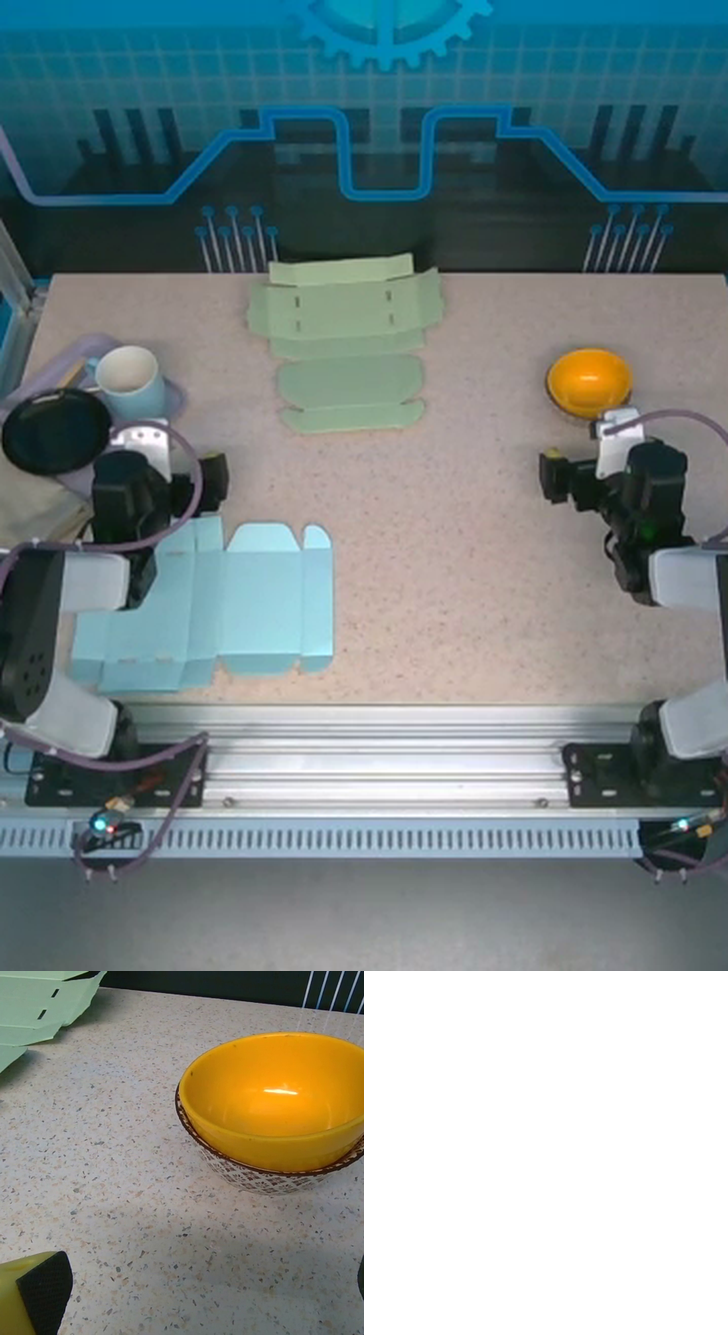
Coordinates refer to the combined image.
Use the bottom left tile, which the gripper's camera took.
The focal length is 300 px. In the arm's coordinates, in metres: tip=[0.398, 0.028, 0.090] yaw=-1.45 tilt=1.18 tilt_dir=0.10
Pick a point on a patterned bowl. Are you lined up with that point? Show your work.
Patterned bowl: at (270, 1178)
Going straight down, the gripper lands at: (207, 1324)
Error right in the image ≈ 0.030 m
Error up in the image ≈ 0.053 m
Image right, in the arm's axes = (cos(yaw), sin(yaw)) = (cos(-1.45), sin(-1.45)) = (0.121, -0.993)
Image up, in the arm's axes = (-sin(yaw), cos(yaw)) = (0.993, 0.121)
Move = error right × image right + error up × image up = 0.030 × (0.121, -0.993) + 0.053 × (0.993, 0.121) = (0.056, -0.023) m
Goal = tip + move = (0.398, 0.028) + (0.056, -0.023) = (0.454, 0.005) m
Length of the move = √(0.056² + (-0.023)²) = 0.061 m
Lined up (within 0.02 m)? 0.061 ≥ 0.02, so no
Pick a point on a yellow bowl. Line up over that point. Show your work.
Yellow bowl: at (285, 1096)
Going straight down, the gripper lands at: (207, 1324)
Error right in the image ≈ 0.051 m
Error up in the image ≈ 0.130 m
Image right, in the arm's axes = (cos(yaw), sin(yaw)) = (cos(-1.45), sin(-1.45)) = (0.121, -0.993)
Image up, in the arm's axes = (-sin(yaw), cos(yaw)) = (0.993, 0.121)
Move = error right × image right + error up × image up = 0.051 × (0.121, -0.993) + 0.130 × (0.993, 0.121) = (0.135, -0.035) m
Goal = tip + move = (0.398, 0.028) + (0.135, -0.035) = (0.533, -0.007) m
Length of the move = √(0.135² + (-0.035)²) = 0.139 m
Already lined up (within 0.02 m)? 0.139 ≥ 0.02, so no
